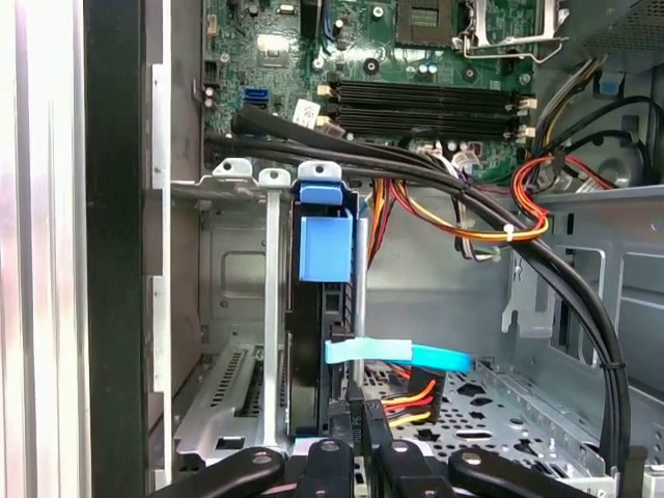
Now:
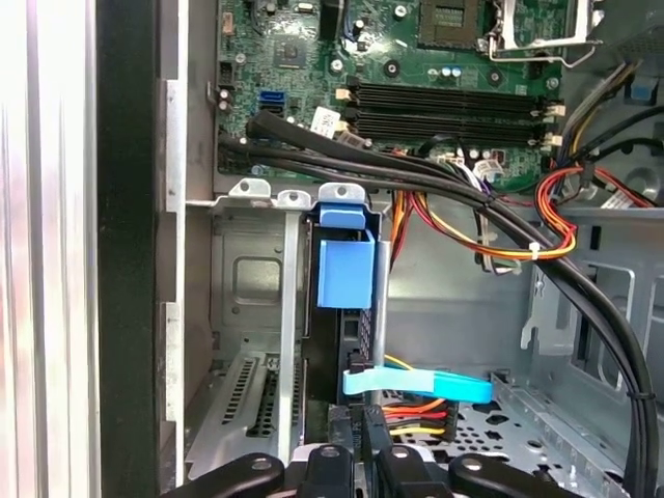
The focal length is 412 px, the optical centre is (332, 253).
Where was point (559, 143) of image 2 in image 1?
[533, 135]
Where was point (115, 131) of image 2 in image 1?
[103, 111]
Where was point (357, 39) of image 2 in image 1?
[337, 39]
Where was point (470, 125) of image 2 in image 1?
[447, 119]
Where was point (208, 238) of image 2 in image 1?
[196, 231]
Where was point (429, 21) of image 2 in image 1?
[405, 21]
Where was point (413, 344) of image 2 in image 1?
[399, 335]
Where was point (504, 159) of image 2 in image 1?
[481, 151]
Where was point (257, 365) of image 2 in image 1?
[246, 356]
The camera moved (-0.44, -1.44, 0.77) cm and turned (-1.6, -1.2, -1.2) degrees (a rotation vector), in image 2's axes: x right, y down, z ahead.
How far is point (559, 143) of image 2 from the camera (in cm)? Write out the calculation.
Same point in image 1: (533, 135)
Lens distortion: small
Without the rotation = (533, 135) rotated by (1.6, 1.2, 1.2) degrees = (548, 126)
Disparity in y = 126 - 143 = -17 px
Pixels from centre = 126 - 253 = -127 px
Depth = (focal length * move down - pixels from centre * move ahead) / disparity = (412 * (-1.44) - (-127) * 0.77) / (-17) = (-593.28 - (-97.79)) / (-17) = -495.49 / (-17) = 29.1 cm
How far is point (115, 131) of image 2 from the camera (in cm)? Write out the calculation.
Same point in image 1: (103, 111)
Lens distortion: small
Without the rotation = (103, 111) rotated by (1.6, 1.2, 1.2) degrees = (115, 95)
Disparity in y = 95 - 131 = -36 px
Pixels from centre = 95 - 253 = -158 px
Depth = (focal length * move down - pixels from centre * move ahead) / disparity = (412 * (-1.44) - (-158) * 0.77) / (-36) = (-593.28 - (-121.66)) / (-36) = -471.62 / (-36) = 13.1 cm
